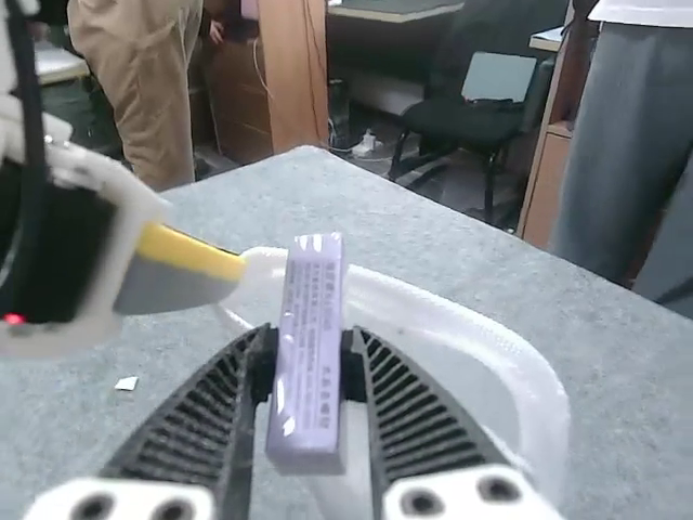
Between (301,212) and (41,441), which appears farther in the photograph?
(301,212)

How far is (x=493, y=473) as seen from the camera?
0.260 feet

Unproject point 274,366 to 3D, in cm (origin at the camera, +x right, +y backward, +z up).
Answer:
(-1.7, -12.5, -2.9)

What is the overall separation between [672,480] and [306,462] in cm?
34.0

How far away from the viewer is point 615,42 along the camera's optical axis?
71.4 centimetres

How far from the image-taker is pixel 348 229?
0.585 meters

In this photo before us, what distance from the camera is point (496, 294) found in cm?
48.8

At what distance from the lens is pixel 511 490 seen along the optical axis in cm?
7.8

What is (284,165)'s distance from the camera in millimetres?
715

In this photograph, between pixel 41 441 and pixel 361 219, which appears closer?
pixel 41 441

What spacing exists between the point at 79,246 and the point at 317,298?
6.7cm

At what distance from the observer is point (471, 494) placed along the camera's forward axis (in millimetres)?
76

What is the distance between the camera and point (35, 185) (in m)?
0.125

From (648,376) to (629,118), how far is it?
47.5 cm

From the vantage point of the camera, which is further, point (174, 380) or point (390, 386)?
point (174, 380)

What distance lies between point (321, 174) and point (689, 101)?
517 millimetres

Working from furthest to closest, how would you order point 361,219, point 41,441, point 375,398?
point 361,219 → point 41,441 → point 375,398

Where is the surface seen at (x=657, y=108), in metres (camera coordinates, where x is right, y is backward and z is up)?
(0.450, -0.699, 0.205)

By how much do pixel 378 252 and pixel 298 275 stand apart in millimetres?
411

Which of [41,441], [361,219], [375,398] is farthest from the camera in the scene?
[361,219]

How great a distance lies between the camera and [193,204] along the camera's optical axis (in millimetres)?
642

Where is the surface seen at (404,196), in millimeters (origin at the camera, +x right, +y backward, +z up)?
(84, -639, 74)

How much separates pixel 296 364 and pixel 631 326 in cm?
43.3
